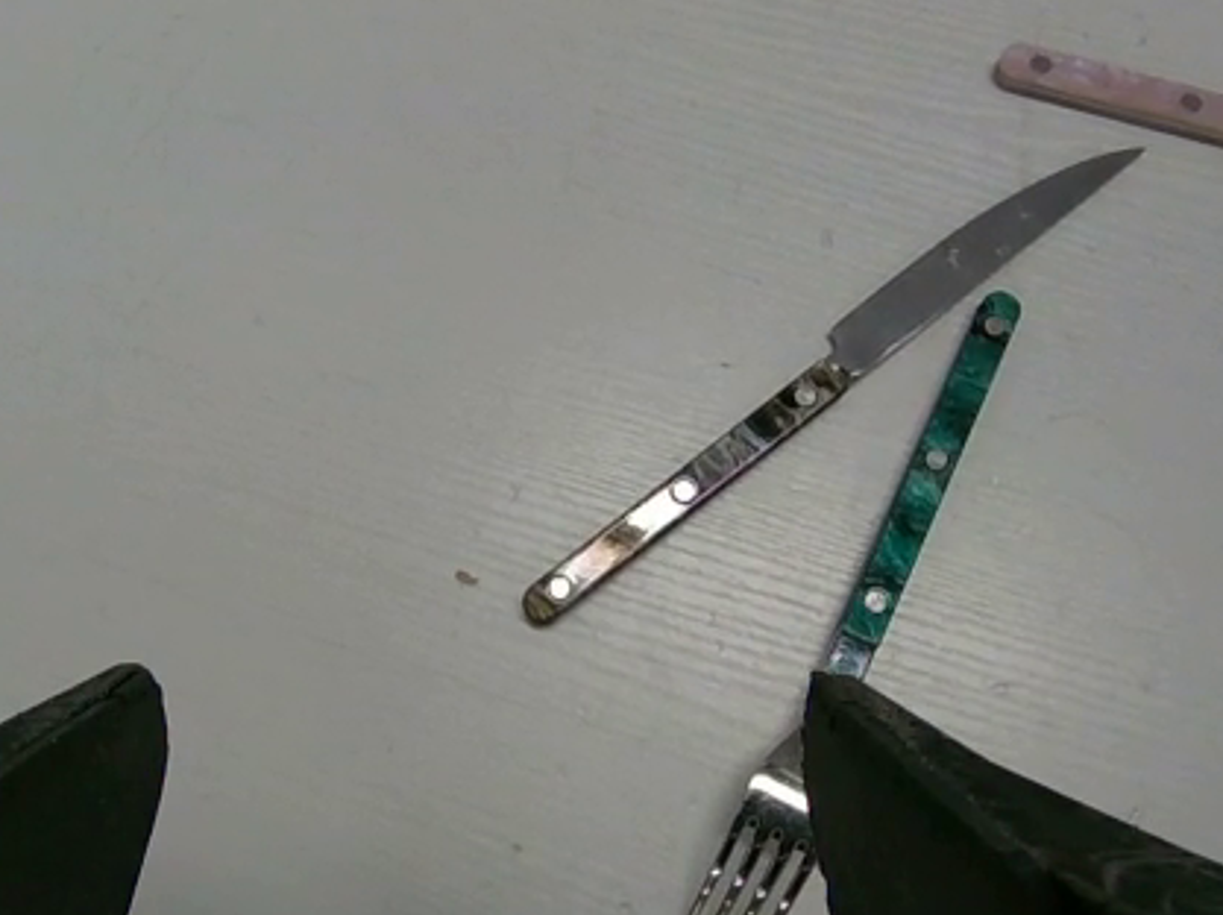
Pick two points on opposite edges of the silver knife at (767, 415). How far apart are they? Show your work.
Real span ≈ 22.1 cm
Endpoints: (525, 610), (1088, 160)
Apparent span = sqrt((1088 - 525)^2 + (610 - 160)^2) = 721 px
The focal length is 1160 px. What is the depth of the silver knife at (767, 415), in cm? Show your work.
Depth = focal length * real span / apparent span = 1160 * 22.1 / 721 = 35.6 cm
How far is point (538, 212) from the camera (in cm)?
36.0
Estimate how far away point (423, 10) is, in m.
0.376
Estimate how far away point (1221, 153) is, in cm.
34.8
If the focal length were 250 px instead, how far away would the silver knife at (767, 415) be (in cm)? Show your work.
Depth = focal length * real span / apparent span = 250 * 22.1 / 721 = 7.7 cm
